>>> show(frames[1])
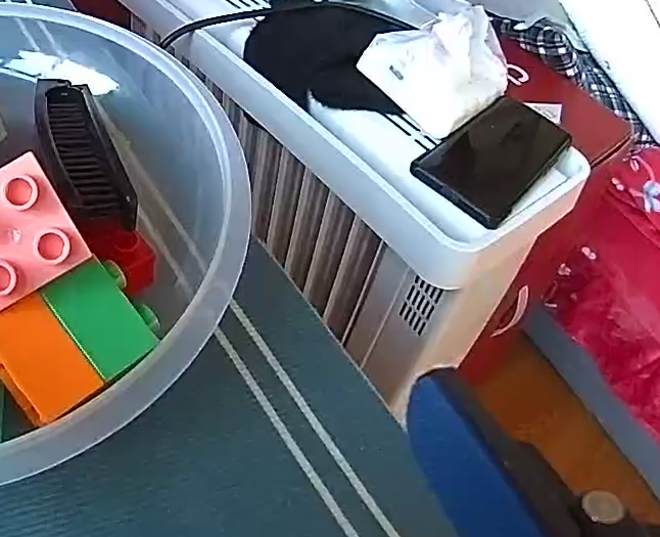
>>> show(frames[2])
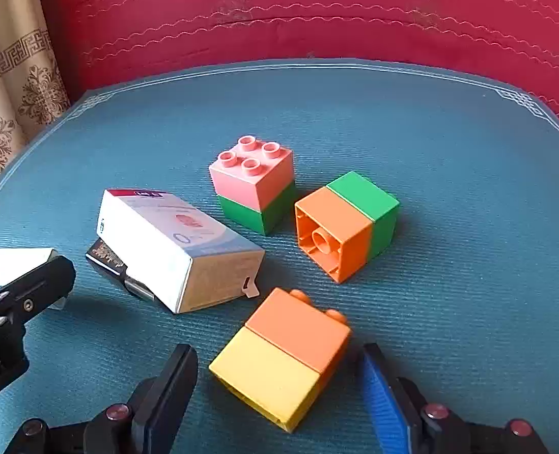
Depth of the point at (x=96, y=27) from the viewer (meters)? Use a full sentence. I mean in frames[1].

The photo places the point at (x=96, y=27) at a depth of 0.248 meters.

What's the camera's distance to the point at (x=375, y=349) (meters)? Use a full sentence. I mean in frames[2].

The distance between the lens and the point at (x=375, y=349) is 0.104 meters.

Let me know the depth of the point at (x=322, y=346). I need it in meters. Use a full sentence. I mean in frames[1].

From where the picture was taken, the point at (x=322, y=346) is about 0.233 meters away.

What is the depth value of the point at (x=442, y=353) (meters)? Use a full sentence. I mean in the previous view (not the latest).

The camera is separated from the point at (x=442, y=353) by 0.578 meters.

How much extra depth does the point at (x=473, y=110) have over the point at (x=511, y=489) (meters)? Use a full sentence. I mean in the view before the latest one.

The front-to-back separation from the point at (x=511, y=489) back to the point at (x=473, y=110) is 0.405 meters.

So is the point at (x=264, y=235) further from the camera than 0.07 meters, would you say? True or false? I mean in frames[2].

True.

